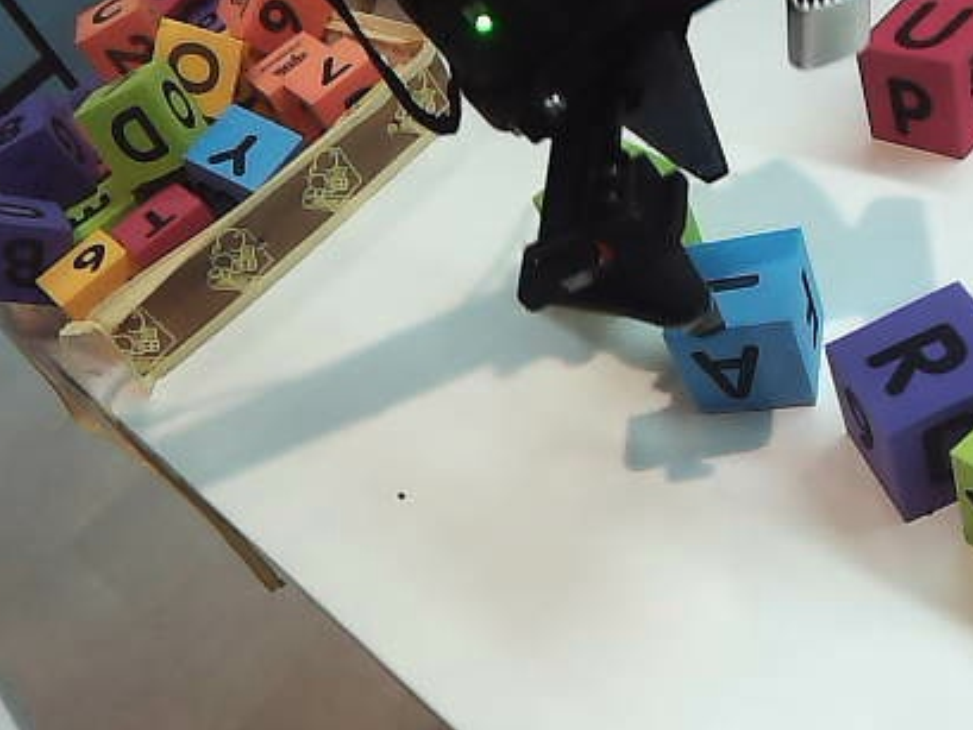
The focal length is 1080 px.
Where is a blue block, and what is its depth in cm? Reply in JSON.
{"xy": [755, 365], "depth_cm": 41.8}
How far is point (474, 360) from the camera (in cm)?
53.5
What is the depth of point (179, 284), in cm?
61.9
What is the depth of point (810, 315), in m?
0.428
